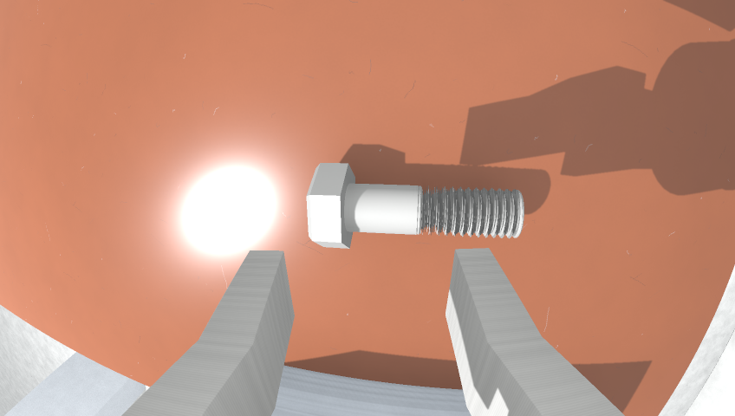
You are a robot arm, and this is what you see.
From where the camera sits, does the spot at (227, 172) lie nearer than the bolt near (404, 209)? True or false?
False

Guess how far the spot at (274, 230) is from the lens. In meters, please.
0.172 meters

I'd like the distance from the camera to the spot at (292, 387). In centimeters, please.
17.9 centimeters

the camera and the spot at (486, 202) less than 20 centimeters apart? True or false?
True

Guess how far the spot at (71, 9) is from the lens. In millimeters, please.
152 millimeters

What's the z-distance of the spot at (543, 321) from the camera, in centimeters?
16.6 centimeters

